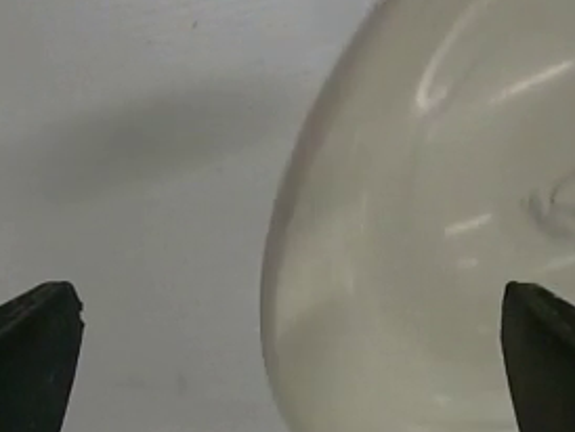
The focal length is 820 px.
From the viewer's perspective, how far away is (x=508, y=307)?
0.145 metres

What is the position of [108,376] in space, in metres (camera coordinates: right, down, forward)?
(-0.084, 0.075, 0.388)

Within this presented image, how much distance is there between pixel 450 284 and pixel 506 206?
2.2 cm

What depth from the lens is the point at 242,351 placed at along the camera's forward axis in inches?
15.90

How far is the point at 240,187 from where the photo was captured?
0.389 m

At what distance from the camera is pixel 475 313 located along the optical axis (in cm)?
19.7

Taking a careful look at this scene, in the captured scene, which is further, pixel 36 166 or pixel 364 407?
pixel 36 166

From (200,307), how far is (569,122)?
0.811 ft

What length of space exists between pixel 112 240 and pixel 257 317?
0.265ft

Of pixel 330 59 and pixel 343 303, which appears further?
pixel 330 59

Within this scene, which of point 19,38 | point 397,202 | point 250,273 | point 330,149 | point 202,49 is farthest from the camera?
point 250,273

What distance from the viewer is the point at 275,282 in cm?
15.5

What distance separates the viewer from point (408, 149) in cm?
16.6

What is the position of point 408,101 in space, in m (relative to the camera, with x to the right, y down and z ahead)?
(0.023, -0.022, 0.158)

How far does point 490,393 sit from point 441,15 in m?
0.104

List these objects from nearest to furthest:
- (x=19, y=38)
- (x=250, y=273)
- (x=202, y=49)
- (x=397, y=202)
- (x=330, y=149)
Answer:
(x=330, y=149) → (x=397, y=202) → (x=19, y=38) → (x=202, y=49) → (x=250, y=273)

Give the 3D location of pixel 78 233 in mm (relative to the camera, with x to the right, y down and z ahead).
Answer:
(-92, 8, 367)

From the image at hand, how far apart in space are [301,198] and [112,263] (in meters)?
0.246

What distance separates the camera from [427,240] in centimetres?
18.2

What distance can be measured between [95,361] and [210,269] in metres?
0.068

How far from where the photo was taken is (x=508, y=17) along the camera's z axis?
0.521 ft

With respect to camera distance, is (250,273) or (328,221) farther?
(250,273)

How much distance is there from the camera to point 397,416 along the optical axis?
7.74 inches
